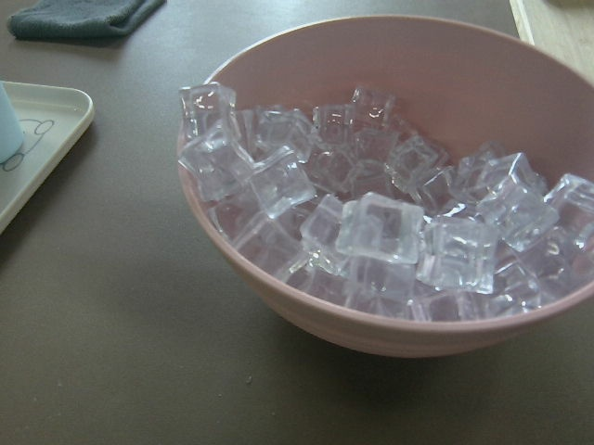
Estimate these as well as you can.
Please report the distance between the lens and pixel x=5, y=367. 227 mm
Looking at this photo, what's the depth of pixel x=337, y=108? 258 mm
Depth of pixel x=277, y=38 from the viewer? 237 mm
Who's closer to the camera, pixel x=137, y=353 or pixel x=42, y=198? pixel x=137, y=353
What depth would a depth sensor at the camera report for pixel x=279, y=37? 238 mm
What's the distance from my viewpoint to pixel x=326, y=390? 215 mm
In the actual world, pixel x=337, y=108 is how far from pixel x=42, y=198? 213 mm
